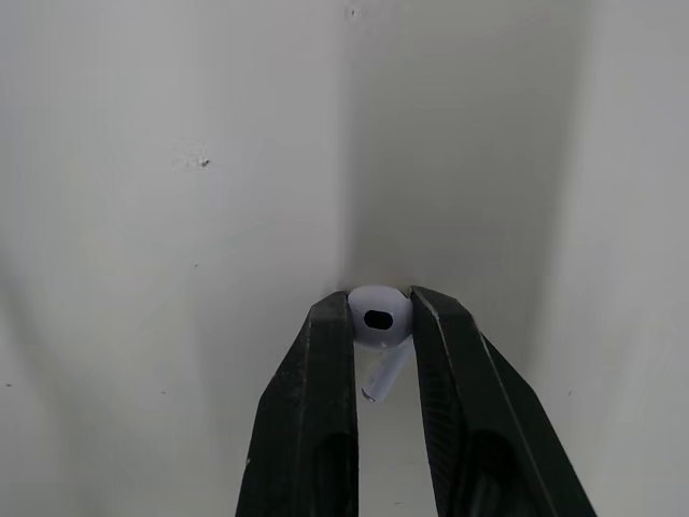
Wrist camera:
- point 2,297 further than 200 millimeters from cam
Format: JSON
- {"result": false}
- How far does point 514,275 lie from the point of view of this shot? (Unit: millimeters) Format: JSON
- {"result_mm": 98}
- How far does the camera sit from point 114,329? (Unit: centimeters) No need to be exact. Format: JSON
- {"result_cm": 10}
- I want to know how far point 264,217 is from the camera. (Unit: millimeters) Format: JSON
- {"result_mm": 92}
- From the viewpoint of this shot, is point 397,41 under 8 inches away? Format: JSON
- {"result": true}
